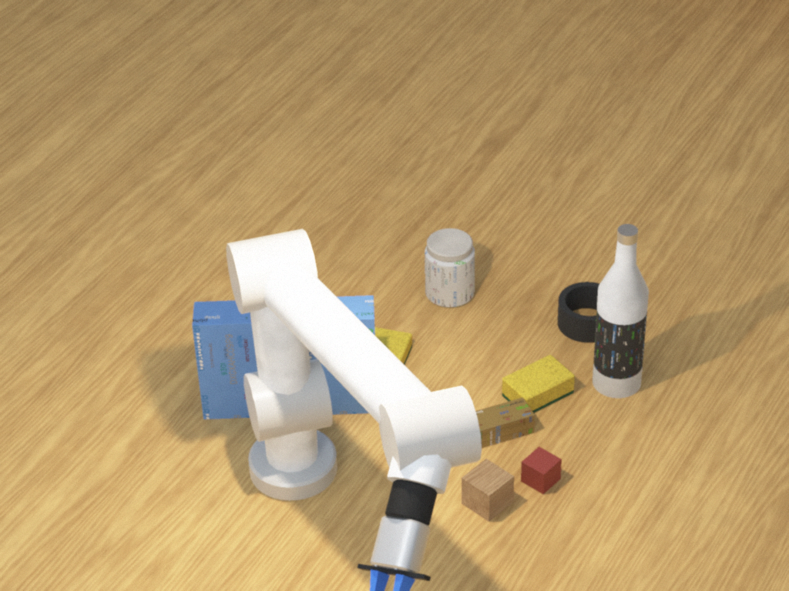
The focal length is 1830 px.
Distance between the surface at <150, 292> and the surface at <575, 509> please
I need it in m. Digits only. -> 0.85
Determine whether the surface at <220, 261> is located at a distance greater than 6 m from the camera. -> no
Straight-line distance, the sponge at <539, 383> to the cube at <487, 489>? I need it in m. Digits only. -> 0.26
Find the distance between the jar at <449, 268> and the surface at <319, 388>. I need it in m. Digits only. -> 0.45
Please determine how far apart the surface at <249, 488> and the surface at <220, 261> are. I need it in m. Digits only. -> 0.55
